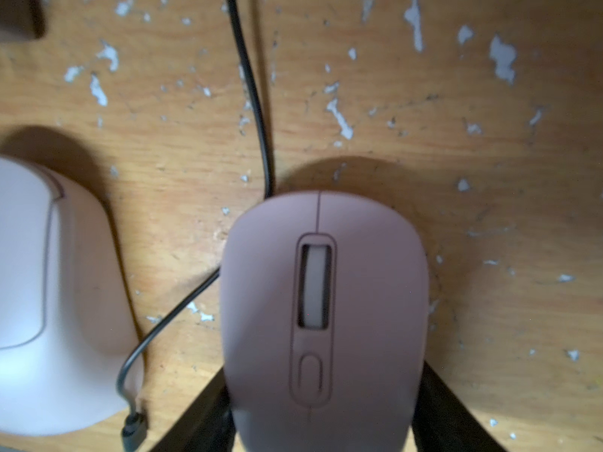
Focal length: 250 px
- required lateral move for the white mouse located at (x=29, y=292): Left
